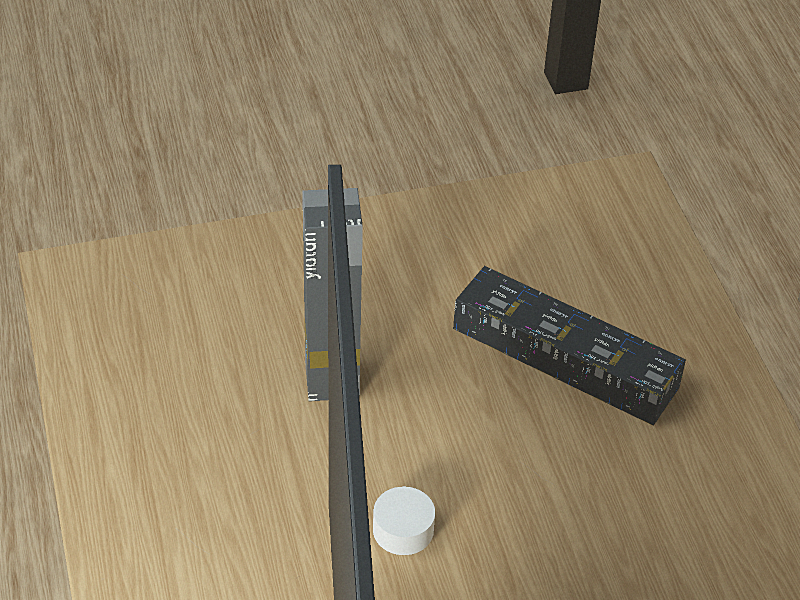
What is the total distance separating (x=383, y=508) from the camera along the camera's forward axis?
4.378 ft

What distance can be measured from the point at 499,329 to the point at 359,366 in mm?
134

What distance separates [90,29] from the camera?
10.191ft

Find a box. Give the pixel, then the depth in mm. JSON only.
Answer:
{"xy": [569, 344], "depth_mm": 1438}

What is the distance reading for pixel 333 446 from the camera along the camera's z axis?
3.553 ft

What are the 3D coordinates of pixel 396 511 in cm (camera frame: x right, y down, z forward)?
(-0.3, 16.6, 133.3)

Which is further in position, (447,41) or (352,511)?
(447,41)

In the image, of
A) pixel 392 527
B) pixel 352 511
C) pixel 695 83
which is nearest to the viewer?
pixel 352 511

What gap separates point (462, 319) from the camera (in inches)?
58.37

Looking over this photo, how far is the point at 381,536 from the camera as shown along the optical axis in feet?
4.361

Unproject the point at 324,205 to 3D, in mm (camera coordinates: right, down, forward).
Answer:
(-58, -73, 1303)

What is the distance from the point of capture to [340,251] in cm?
96.3

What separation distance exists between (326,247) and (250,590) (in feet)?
0.888

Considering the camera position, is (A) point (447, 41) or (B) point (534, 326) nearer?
(B) point (534, 326)

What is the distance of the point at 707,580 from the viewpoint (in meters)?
1.328

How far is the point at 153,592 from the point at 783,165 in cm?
187.3

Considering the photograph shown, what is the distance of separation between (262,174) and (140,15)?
490 mm

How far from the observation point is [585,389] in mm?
1450
